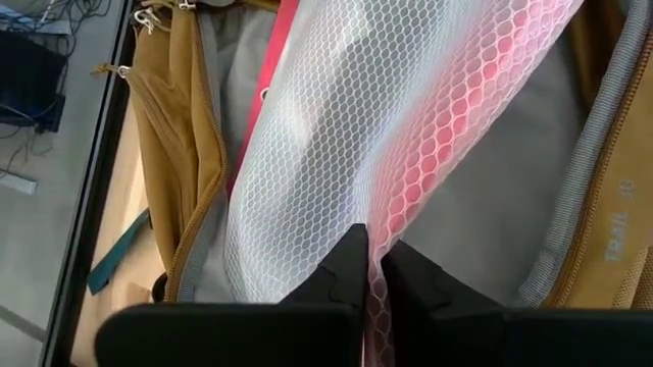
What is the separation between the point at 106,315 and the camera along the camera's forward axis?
36.2 cm

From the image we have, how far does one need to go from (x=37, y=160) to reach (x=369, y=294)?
109.28 inches

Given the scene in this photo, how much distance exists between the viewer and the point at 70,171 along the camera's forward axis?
1.981 meters

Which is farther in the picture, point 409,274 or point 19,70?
point 19,70

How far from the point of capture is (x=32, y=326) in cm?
196.8

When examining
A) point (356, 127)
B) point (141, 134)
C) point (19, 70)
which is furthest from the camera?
point (19, 70)

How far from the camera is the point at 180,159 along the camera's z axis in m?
0.256

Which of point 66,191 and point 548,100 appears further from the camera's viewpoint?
point 66,191

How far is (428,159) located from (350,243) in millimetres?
30

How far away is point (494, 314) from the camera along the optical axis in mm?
36

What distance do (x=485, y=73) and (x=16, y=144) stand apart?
3.006 m

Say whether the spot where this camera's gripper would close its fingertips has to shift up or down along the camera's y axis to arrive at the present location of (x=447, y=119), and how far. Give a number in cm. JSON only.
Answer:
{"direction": "up", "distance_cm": 3.7}

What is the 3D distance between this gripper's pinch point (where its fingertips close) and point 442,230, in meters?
0.134

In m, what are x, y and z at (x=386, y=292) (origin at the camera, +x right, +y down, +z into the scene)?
(0.013, 0.024, 0.076)

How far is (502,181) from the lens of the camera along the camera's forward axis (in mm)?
216

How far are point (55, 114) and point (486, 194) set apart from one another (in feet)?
8.810

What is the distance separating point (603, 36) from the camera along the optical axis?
208 millimetres

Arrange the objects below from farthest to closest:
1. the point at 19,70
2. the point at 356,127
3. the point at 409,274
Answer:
the point at 19,70, the point at 356,127, the point at 409,274

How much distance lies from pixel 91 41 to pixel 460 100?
2623 millimetres

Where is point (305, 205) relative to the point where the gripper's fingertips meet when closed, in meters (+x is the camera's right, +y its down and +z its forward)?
(-0.023, -0.009, 0.067)

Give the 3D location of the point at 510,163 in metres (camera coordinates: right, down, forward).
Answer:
(0.119, -0.015, 0.215)

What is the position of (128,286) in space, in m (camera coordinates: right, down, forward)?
(-0.219, 0.110, 0.356)

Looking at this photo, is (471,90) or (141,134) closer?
(471,90)

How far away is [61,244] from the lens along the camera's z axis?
1.946 metres

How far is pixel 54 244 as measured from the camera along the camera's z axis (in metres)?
1.967

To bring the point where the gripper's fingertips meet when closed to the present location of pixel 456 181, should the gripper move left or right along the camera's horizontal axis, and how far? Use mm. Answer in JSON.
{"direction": "right", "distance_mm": 77}

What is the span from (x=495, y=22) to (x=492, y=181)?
15.1 cm
